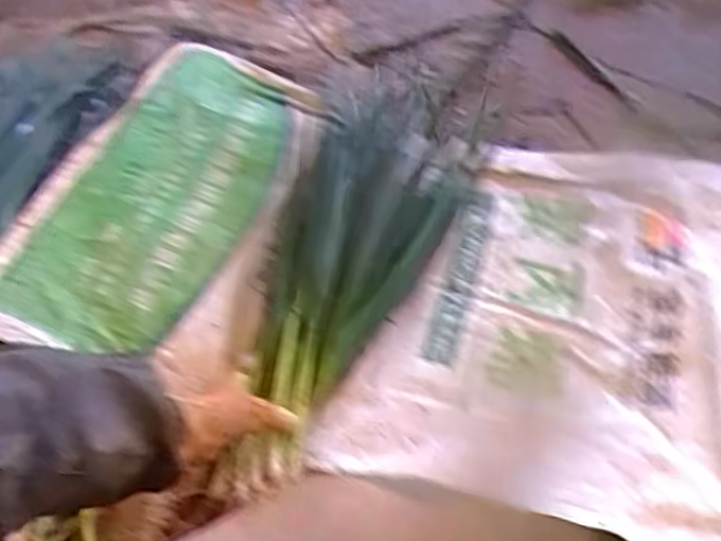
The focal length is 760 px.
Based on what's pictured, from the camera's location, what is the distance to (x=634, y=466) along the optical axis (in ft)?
2.334

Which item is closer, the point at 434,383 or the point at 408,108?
the point at 434,383

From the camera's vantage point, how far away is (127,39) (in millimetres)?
1292

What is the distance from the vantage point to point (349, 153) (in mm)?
966

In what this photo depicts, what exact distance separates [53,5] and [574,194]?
1.074 metres

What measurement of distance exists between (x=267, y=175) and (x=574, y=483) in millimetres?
494

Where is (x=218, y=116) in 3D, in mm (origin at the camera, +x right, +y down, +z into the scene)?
(-181, -198, 970)

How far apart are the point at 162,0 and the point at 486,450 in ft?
3.481

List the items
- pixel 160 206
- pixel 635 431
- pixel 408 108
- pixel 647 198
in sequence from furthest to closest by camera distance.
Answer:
1. pixel 408 108
2. pixel 647 198
3. pixel 160 206
4. pixel 635 431

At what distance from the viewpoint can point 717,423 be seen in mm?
730

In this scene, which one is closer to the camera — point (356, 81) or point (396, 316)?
point (396, 316)

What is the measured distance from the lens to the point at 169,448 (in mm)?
584

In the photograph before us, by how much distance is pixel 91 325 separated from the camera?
2.473ft

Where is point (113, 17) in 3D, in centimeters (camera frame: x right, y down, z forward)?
(-44.4, -45.5, 136.3)

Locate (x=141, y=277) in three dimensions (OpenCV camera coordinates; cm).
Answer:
(-23.1, 0.7, 79.8)

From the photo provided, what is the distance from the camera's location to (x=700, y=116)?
1.108 m

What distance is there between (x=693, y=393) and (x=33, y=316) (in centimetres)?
66.0

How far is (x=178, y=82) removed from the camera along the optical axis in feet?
3.318

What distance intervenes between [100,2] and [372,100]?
66.0cm

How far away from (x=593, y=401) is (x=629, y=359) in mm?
66

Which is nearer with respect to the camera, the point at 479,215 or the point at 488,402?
the point at 488,402

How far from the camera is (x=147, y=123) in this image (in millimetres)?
930

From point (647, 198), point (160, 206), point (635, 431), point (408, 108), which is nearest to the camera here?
point (635, 431)
